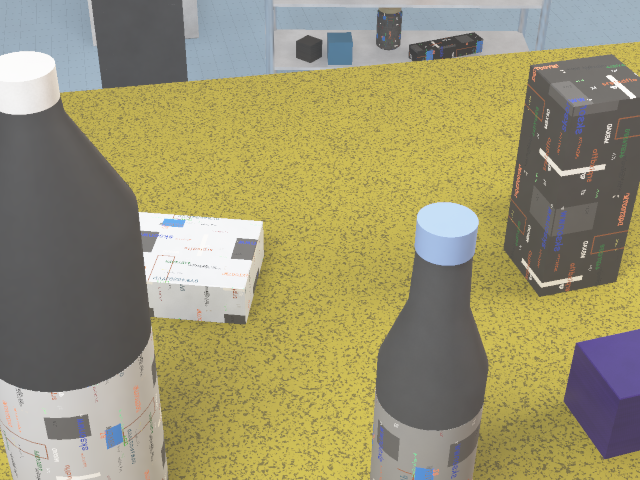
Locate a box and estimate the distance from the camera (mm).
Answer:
(575, 174), 751 mm

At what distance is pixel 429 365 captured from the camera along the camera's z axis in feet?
1.719

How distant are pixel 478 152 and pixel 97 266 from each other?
0.591m

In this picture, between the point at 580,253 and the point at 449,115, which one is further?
the point at 449,115

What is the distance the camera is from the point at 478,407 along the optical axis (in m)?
0.549

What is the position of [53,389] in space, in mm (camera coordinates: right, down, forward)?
(-132, 74, 505)

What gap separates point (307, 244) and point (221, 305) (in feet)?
0.405

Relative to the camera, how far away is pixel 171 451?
680 mm

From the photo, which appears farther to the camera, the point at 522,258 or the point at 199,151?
the point at 199,151

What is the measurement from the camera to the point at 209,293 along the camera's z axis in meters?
0.769

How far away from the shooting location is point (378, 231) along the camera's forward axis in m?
0.887

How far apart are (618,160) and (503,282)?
0.458ft

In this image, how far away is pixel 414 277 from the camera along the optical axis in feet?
1.686

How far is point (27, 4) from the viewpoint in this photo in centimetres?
317.8

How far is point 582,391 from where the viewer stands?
69.2 cm

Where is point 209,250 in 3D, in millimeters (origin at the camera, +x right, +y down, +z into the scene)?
(-87, 8, 800)

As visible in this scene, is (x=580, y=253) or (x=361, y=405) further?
(x=580, y=253)

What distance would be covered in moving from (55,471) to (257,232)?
321 millimetres
